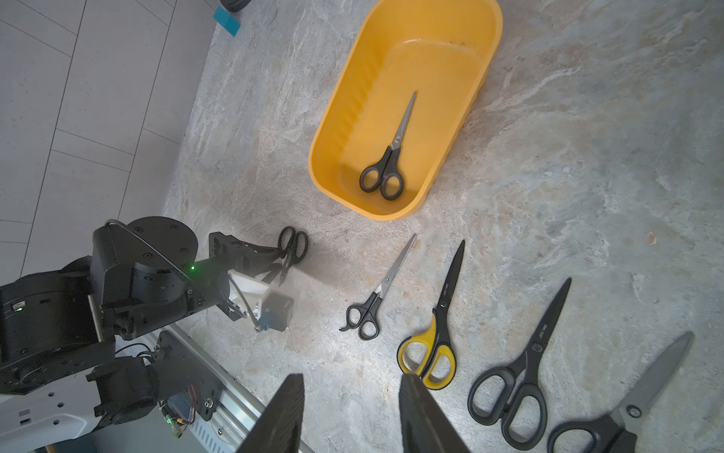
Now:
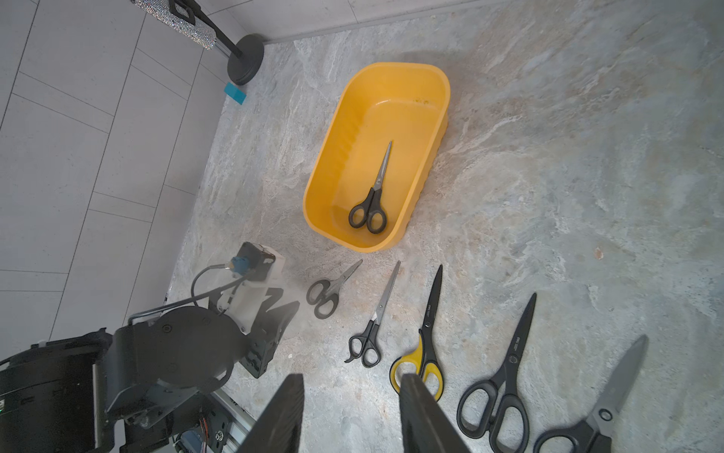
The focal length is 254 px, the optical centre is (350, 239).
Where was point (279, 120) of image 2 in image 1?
[279, 59]
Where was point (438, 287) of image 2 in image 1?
[458, 264]
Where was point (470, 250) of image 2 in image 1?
[499, 225]
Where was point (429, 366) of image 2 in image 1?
[441, 348]
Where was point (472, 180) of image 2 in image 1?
[509, 144]
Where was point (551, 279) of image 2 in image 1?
[590, 263]
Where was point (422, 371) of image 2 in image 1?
[433, 352]
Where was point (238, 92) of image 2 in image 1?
[231, 21]
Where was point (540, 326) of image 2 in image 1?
[570, 314]
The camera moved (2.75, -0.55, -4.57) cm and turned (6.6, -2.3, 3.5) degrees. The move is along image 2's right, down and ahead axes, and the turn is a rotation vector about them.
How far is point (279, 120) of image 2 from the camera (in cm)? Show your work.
Same point in image 1: (279, 59)
Lens distortion: small, but non-square pixels can throw off triangulation
Depth ≈ 57.2 cm
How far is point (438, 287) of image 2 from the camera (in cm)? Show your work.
Same point in image 1: (458, 264)
Lens distortion: small
With the camera's turn undone = (458, 264) rotated by (-6.6, 2.3, -3.5) degrees = (475, 287)
Parallax in x = 475 - 438 = 37 px
Pixels from centre = 475 - 350 = 125 px
Depth = (focal length * move right - pixels from centre * move ahead) / parallax = (254 * 2.75 - 125 * (-4.57)) / 37 = (698.5 - (-571.25)) / 37 = 1269.75 / 37 = 34.3 cm
